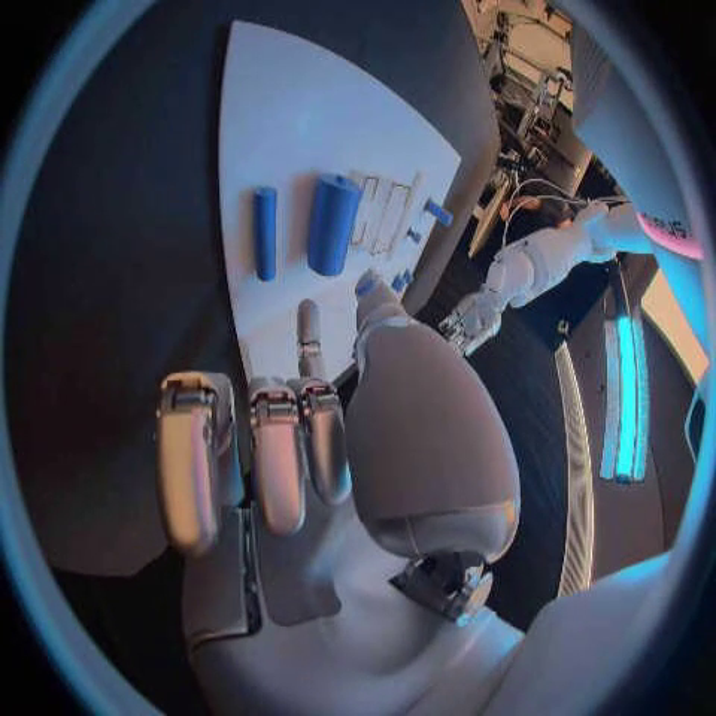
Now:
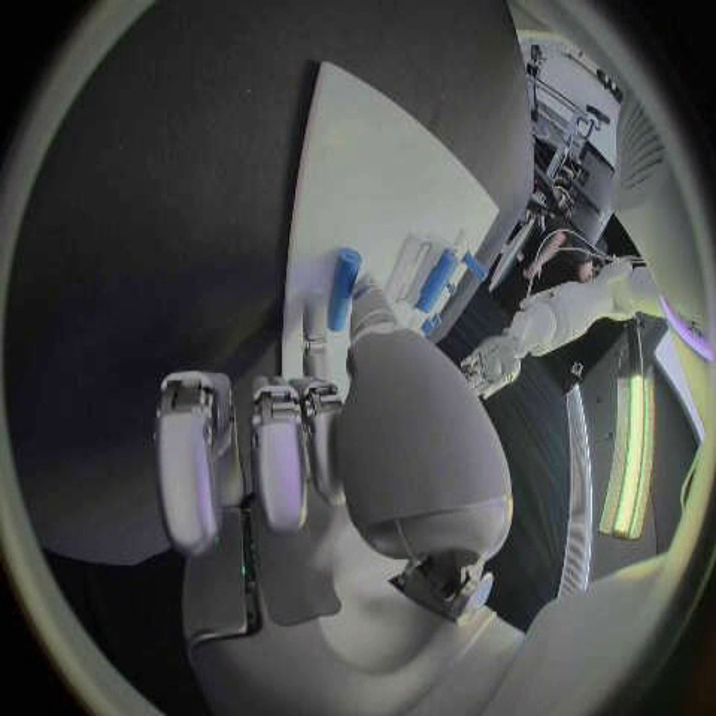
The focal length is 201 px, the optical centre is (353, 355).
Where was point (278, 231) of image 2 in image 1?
[207, 188]
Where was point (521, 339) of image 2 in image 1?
[498, 291]
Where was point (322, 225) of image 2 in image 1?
[250, 175]
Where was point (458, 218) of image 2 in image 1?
[411, 163]
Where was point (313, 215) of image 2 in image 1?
[239, 166]
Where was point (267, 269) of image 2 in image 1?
[202, 226]
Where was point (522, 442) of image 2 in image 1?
[513, 398]
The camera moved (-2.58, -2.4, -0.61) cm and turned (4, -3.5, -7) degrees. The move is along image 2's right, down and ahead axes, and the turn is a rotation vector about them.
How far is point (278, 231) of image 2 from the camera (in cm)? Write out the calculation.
Same point in image 1: (207, 188)
Lens distortion: too large to triangulate
Depth ≈ 9.1 cm
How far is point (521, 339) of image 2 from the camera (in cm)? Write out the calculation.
Same point in image 1: (498, 291)
Lens distortion: too large to triangulate
Depth ≈ 36.3 cm
